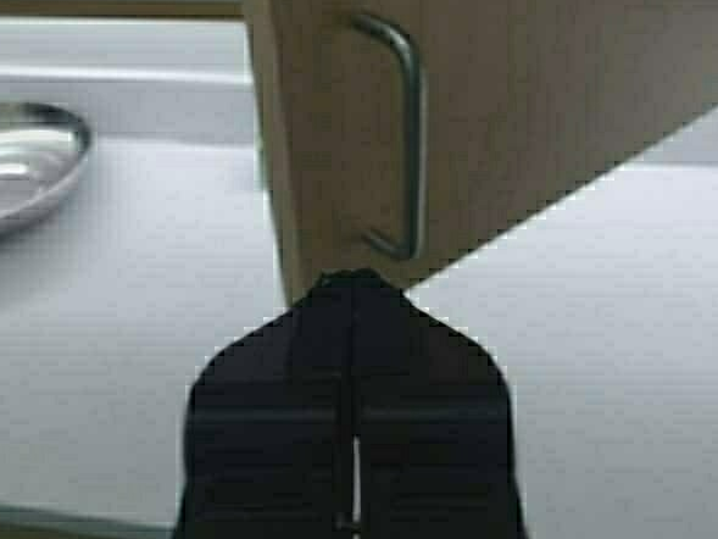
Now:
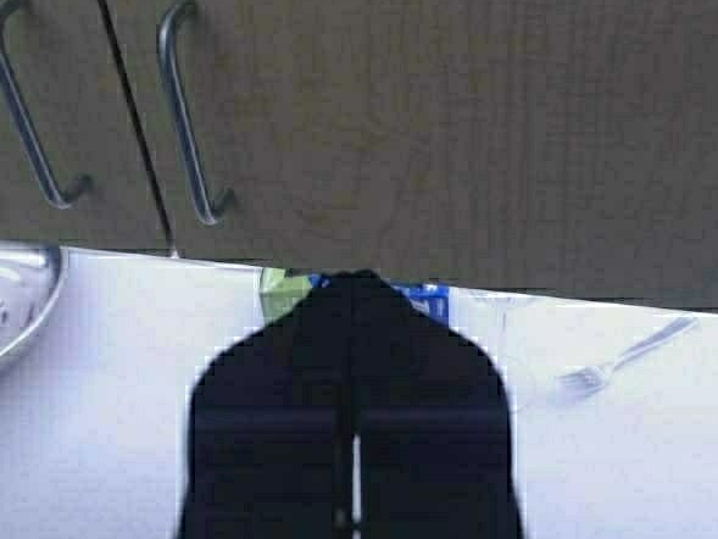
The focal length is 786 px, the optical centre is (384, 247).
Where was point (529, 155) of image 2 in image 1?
out of view
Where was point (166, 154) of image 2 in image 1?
out of view
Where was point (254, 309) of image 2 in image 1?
[244, 169]
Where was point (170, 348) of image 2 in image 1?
[177, 197]
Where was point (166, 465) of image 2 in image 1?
[183, 269]
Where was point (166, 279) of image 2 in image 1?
[169, 153]
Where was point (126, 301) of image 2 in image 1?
[137, 169]
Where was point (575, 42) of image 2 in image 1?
out of view
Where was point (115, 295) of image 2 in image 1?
[128, 165]
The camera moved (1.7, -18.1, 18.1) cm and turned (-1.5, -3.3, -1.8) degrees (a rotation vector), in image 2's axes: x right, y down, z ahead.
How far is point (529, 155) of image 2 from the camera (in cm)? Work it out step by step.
Same point in image 1: out of view, so can't triangulate
Depth ≈ 31.5 cm
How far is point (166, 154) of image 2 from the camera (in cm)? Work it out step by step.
Same point in image 1: out of view, so can't triangulate
Depth ≈ 35.6 cm
